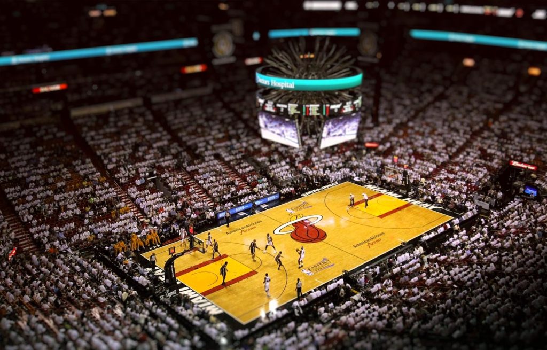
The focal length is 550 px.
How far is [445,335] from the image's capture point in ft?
71.5

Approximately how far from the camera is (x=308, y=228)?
34.5m

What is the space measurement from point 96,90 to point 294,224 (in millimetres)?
26147

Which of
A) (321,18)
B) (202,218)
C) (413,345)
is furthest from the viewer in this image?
(321,18)

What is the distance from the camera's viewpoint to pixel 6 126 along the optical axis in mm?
44188

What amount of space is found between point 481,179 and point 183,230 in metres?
21.5

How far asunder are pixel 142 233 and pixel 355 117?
60.0ft

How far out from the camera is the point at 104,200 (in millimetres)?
36188

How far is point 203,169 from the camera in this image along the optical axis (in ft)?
135

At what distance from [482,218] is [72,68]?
124ft

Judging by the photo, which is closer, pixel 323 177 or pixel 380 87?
pixel 323 177

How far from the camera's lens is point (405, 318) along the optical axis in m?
24.1

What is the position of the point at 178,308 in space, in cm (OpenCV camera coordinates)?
(-446, 626, 2583)

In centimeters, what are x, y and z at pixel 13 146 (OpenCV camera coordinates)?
(-1979, -219, 4172)

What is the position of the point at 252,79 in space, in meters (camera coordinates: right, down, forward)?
(-2.29, -10.36, 59.44)

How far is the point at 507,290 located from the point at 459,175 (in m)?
16.8

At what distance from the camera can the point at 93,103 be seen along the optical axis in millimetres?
49250

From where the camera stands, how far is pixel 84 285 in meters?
27.1

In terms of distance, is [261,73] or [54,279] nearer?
[54,279]

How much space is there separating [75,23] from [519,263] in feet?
150

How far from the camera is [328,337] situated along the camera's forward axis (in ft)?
73.3

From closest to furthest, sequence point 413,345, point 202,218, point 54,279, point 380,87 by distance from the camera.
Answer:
point 413,345, point 54,279, point 202,218, point 380,87

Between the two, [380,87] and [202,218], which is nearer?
[202,218]
